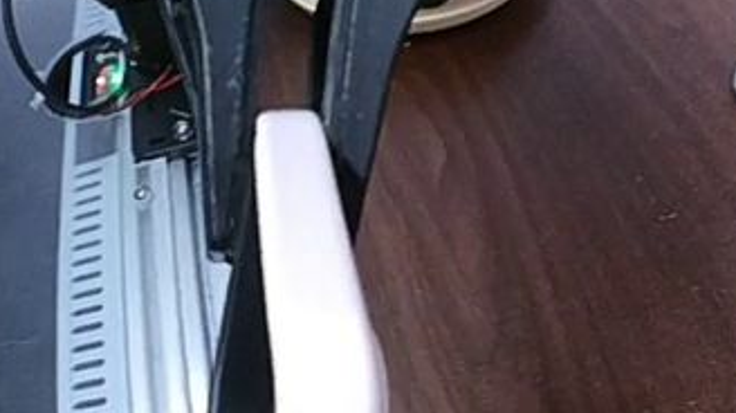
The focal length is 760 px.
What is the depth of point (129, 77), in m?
0.492
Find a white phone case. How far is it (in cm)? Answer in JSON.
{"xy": [322, 308], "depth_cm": 8.2}
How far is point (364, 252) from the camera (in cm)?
38.3
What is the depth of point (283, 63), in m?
0.491
